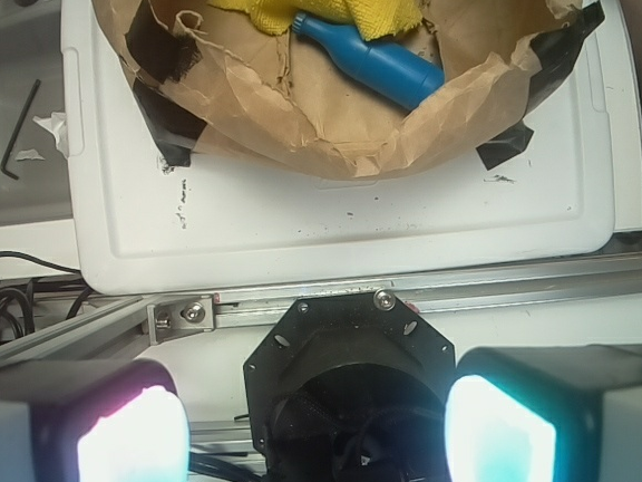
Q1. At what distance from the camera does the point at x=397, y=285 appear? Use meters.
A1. 0.285

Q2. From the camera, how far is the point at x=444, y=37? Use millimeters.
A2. 247

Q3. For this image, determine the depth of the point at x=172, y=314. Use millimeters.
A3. 281

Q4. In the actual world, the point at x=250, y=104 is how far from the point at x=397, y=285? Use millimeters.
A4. 179

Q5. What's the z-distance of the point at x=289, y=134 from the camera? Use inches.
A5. 6.5

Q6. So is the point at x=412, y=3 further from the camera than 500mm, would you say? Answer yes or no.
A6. No.

